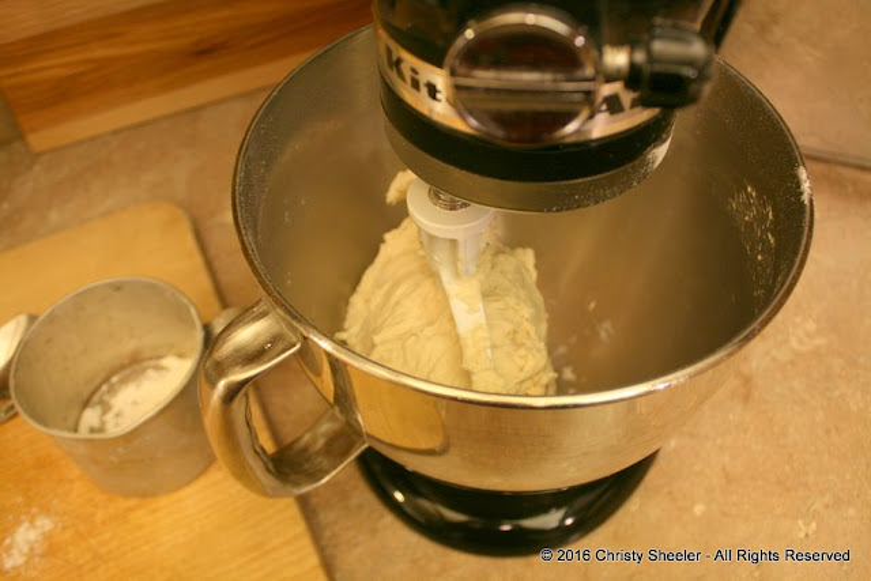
grip width for the beige dough (cm):
9.6
Euclidean the beige dough at (428, 324)–the chrome trim on mixer at (445, 113) (cm):
17.2
closest to lens, the flour in measuring cup or the chrome trim on mixer:
chrome trim on mixer
